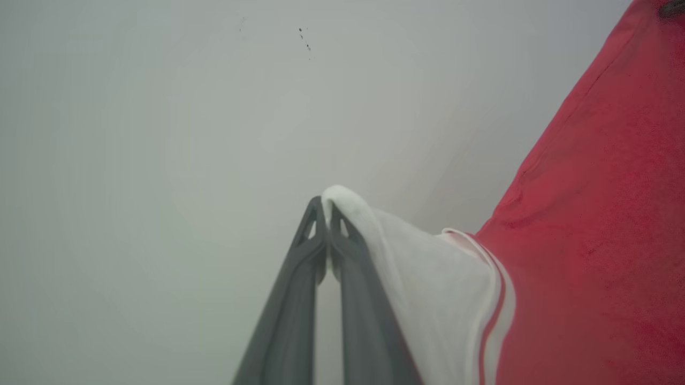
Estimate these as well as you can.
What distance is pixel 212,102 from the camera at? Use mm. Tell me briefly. In camera coordinates, pixel 212,102 has a depth of 379 millimeters.
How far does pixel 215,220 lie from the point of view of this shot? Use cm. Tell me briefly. Relative to the camera, pixel 215,220 sits at a depth of 39.7 centimeters.
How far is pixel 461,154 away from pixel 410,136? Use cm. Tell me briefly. The distance separating pixel 461,154 and pixel 410,136 is roughly 10.7 centimeters.
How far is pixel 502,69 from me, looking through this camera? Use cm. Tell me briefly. The camera is separated from pixel 502,69 by 49.2 centimeters.
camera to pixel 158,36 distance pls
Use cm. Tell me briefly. Measured from the camera, pixel 158,36 is 36.3 centimeters away.
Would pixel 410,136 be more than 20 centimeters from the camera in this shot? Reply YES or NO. YES
